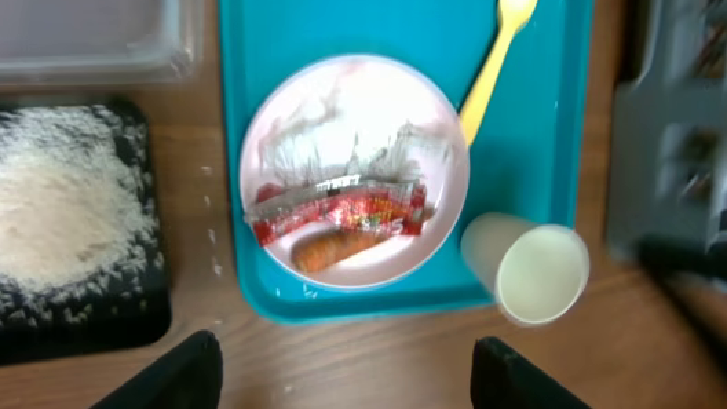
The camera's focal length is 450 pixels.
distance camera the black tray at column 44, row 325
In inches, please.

around 13.5 inches

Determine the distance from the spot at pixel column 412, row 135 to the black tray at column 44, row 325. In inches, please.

around 13.0 inches

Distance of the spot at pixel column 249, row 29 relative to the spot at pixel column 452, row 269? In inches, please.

around 10.6 inches

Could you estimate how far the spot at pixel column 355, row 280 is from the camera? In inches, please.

around 14.9 inches

